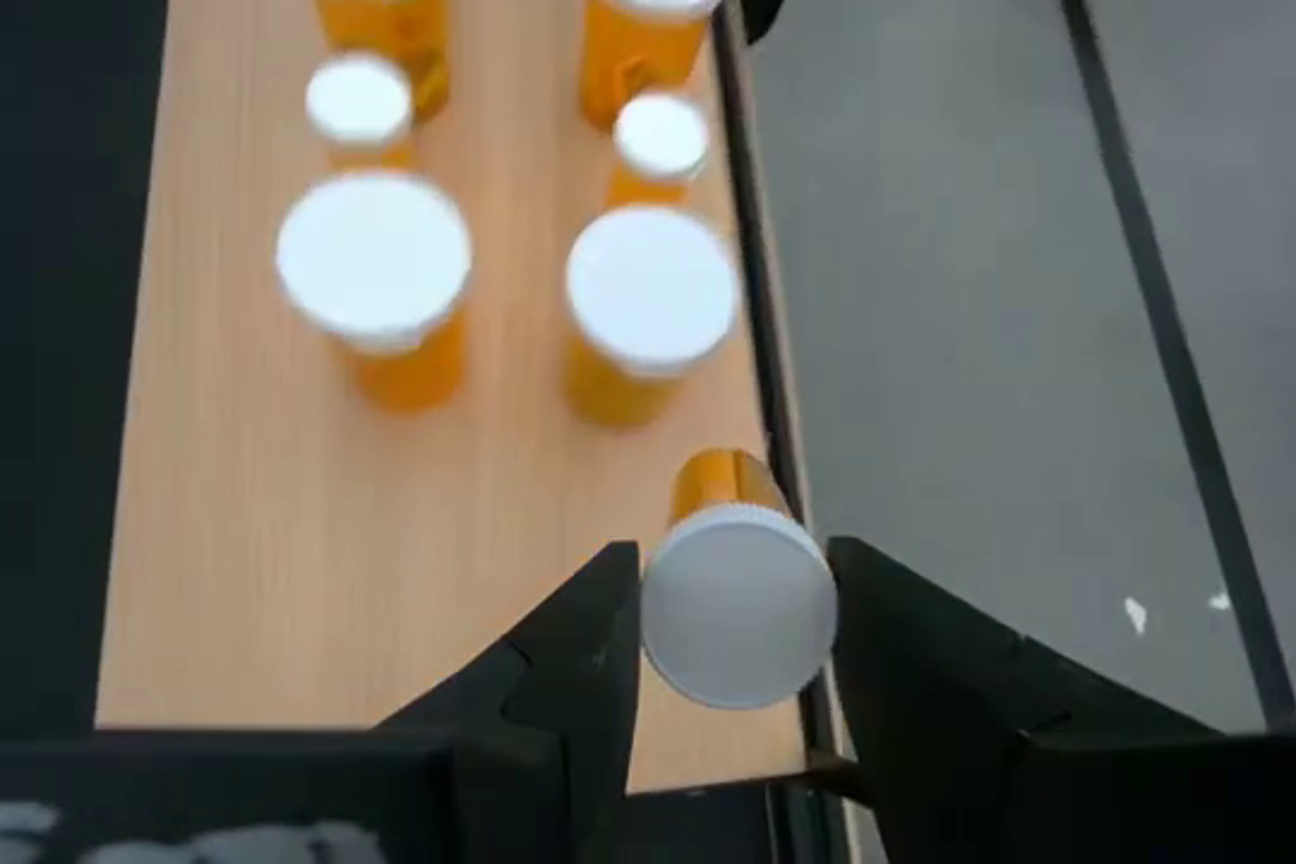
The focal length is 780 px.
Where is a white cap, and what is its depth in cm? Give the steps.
Position in the image: (375, 236)
Edges: (290, 209), (457, 299)
Apparent size = sqrt((457 - 290)^2 + (299 - 209)^2) = 190 px
Actual size: about 4.7 cm
Depth = focal length * actual size / apparent size = 780 * 4.7 / 190 = 19.3 cm
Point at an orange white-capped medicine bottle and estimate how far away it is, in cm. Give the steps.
Position in the image: (658, 128)
Edges: (615, 146), (706, 155)
Apparent size = sqrt((706 - 615)^2 + (155 - 146)^2) = 91 px
Actual size: about 2.5 cm
Depth = focal length * actual size / apparent size = 780 * 2.5 / 91 = 21.4 cm
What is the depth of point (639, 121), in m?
0.22
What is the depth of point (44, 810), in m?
0.04
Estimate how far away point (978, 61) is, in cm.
155.3
